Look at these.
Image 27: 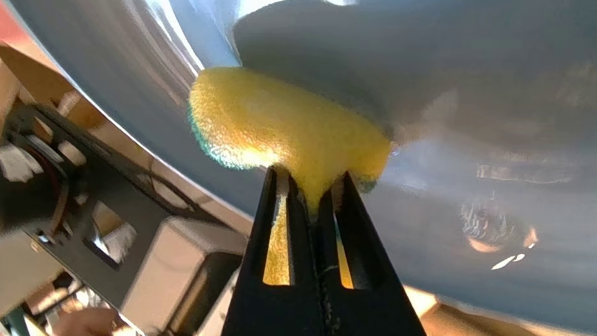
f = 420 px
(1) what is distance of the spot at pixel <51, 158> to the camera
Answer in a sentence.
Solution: The spot at pixel <51, 158> lies at roughly 39.7 centimeters from the camera.
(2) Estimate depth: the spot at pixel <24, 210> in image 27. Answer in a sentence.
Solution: The spot at pixel <24, 210> in image 27 appears at a camera distance of 37.3 centimeters.
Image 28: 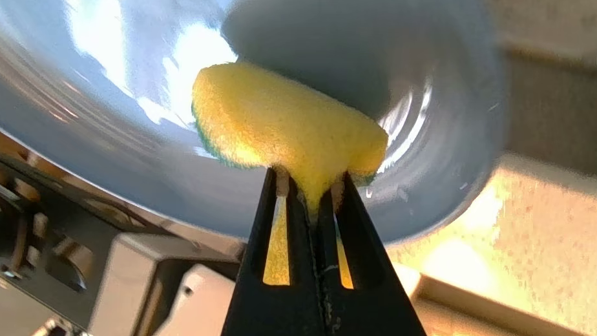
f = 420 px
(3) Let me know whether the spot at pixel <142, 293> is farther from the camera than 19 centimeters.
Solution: Yes.
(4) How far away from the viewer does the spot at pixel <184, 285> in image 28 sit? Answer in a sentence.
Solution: The picture puts the spot at pixel <184, 285> in image 28 at a depth of 41.8 centimeters.
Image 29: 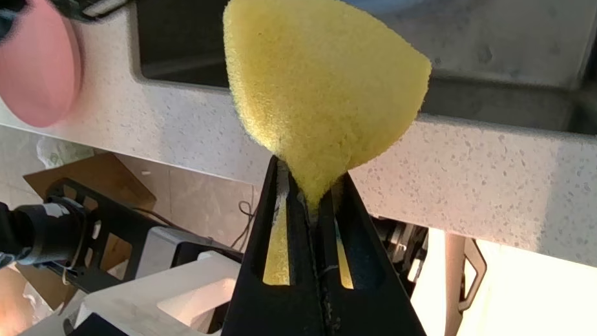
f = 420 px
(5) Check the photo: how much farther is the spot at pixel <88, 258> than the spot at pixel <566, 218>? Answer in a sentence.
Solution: The depth gap between the spot at pixel <566, 218> and the farther spot at pixel <88, 258> is 26.6 centimeters.
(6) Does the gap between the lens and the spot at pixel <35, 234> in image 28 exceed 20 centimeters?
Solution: Yes.
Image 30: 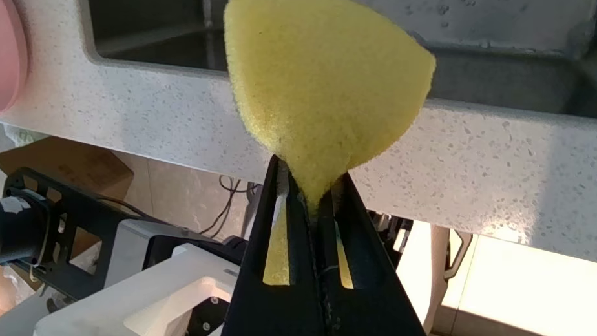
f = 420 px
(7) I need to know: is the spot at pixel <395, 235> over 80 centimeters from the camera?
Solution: Yes.
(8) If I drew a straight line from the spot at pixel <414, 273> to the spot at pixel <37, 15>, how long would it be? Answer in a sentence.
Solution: distance from the spot at pixel <414, 273> to the spot at pixel <37, 15> is roughly 97.3 centimeters
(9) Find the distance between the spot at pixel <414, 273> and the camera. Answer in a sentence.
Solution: The spot at pixel <414, 273> appears at a camera distance of 108.7 centimeters.
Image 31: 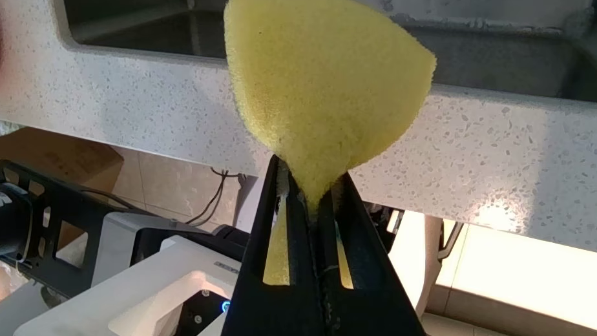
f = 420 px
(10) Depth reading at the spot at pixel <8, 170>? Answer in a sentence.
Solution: In this image, the depth of the spot at pixel <8, 170> is roughly 54.8 centimeters.
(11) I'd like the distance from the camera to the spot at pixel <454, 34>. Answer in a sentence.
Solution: The spot at pixel <454, 34> lies at roughly 44.9 centimeters from the camera.
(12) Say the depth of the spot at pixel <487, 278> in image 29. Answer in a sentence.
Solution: Relative to the camera, the spot at pixel <487, 278> in image 29 sits at a depth of 124.9 centimeters.
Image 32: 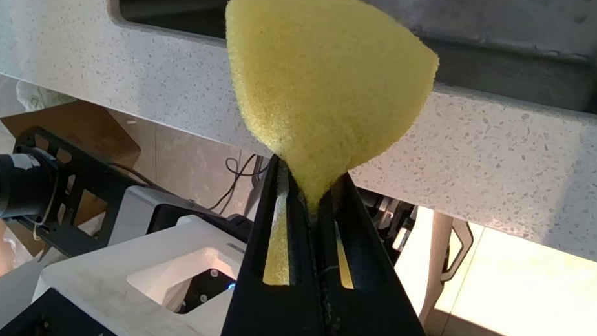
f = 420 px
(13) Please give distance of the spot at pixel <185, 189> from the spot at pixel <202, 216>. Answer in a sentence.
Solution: As the crow flies, the spot at pixel <185, 189> to the spot at pixel <202, 216> is 115.0 centimeters.
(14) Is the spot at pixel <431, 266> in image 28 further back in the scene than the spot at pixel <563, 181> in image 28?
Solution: Yes.
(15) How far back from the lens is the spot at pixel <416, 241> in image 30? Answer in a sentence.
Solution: Relative to the camera, the spot at pixel <416, 241> in image 30 sits at a depth of 106.6 centimeters.
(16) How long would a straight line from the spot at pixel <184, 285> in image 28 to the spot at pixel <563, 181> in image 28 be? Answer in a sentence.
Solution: The segment joining the spot at pixel <184, 285> in image 28 and the spot at pixel <563, 181> in image 28 has a length of 33.6 centimeters.
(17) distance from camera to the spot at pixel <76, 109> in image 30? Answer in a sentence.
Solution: The distance between the lens and the spot at pixel <76, 109> in image 30 is 47.0 centimeters.
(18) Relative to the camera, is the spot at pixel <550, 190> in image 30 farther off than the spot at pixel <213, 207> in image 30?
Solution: No.
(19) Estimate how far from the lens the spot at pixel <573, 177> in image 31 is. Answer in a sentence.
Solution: The estimated depth of the spot at pixel <573, 177> in image 31 from the camera is 29.5 centimeters.
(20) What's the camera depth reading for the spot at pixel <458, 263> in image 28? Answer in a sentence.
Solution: Relative to the camera, the spot at pixel <458, 263> in image 28 sits at a depth of 29.2 centimeters.
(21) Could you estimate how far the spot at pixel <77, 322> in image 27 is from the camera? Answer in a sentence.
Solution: The spot at pixel <77, 322> in image 27 appears at a camera distance of 166.7 centimeters.
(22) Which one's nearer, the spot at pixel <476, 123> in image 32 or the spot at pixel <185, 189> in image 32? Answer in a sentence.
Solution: Comparing the spot at pixel <476, 123> in image 32 and the spot at pixel <185, 189> in image 32, the smaller distance from the camera belongs to the spot at pixel <476, 123> in image 32.
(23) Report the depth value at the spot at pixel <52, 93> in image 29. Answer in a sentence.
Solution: The distance between the lens and the spot at pixel <52, 93> in image 29 is 56.3 centimeters.
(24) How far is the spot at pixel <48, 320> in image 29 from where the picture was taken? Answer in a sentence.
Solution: The estimated depth of the spot at pixel <48, 320> in image 29 from the camera is 187.6 centimeters.
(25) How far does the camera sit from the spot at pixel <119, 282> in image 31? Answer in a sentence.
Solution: As far as I can tell, the spot at pixel <119, 282> in image 31 is 36.3 centimeters from the camera.
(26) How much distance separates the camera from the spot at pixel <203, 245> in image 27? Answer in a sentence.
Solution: The spot at pixel <203, 245> in image 27 has a depth from the camera of 38.0 centimeters.
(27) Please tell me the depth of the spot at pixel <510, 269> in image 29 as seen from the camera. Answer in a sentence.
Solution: The scene depth at the spot at pixel <510, 269> in image 29 is 122.2 centimeters.
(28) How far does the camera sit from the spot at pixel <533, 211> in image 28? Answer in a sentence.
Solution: The estimated depth of the spot at pixel <533, 211> in image 28 from the camera is 25.7 centimeters.
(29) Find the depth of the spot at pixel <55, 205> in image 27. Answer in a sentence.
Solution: As far as I can tell, the spot at pixel <55, 205> in image 27 is 40.9 centimeters from the camera.
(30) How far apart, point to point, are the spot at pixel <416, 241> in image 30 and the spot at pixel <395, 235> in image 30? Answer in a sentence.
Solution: The spot at pixel <416, 241> in image 30 and the spot at pixel <395, 235> in image 30 sit about 9.5 centimeters from each other.
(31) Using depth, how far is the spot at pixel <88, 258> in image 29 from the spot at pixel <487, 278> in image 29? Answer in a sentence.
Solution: The vector from the spot at pixel <88, 258> in image 29 to the spot at pixel <487, 278> in image 29 has a length of 109.1 centimeters.
